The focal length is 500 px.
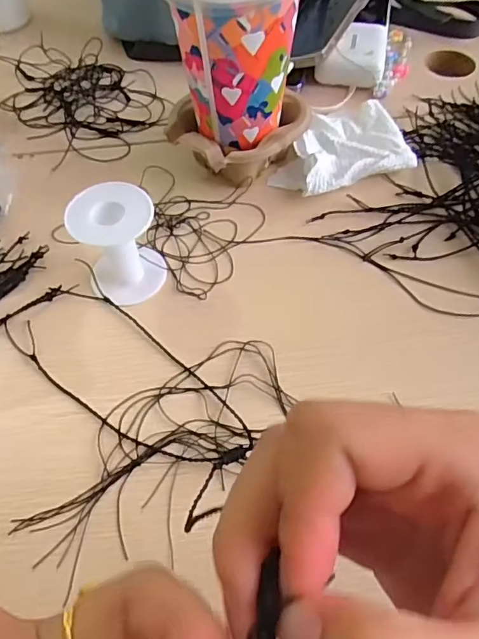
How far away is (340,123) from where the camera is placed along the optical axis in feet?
1.546

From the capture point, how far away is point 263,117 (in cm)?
39.6

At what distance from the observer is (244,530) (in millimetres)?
120

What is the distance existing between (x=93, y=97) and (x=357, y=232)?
31.6cm

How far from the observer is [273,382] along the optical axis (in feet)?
1.098

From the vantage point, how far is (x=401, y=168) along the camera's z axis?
0.434 meters

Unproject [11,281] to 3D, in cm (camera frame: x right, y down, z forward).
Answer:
(-17.7, -3.0, 38.8)

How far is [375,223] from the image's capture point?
41.0 centimetres

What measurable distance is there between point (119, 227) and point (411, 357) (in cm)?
21.8

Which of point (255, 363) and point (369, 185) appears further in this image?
point (369, 185)

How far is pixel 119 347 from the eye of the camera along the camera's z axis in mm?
353

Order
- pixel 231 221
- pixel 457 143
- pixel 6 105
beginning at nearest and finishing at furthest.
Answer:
pixel 231 221 < pixel 457 143 < pixel 6 105

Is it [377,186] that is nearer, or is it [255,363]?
[255,363]

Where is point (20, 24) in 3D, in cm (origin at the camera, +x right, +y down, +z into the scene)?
(-27.2, -36.6, 62.1)

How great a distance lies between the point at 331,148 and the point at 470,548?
39.5 cm

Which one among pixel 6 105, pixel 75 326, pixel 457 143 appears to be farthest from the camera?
pixel 6 105

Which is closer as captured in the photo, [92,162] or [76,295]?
[76,295]

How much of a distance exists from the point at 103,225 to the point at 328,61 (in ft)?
1.016

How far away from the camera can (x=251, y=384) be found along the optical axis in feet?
1.091

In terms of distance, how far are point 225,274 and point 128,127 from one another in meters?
0.212

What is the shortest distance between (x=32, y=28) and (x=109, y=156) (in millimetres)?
278

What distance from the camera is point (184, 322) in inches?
14.24

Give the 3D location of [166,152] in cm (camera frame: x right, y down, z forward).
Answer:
(-6.9, -15.7, 47.2)
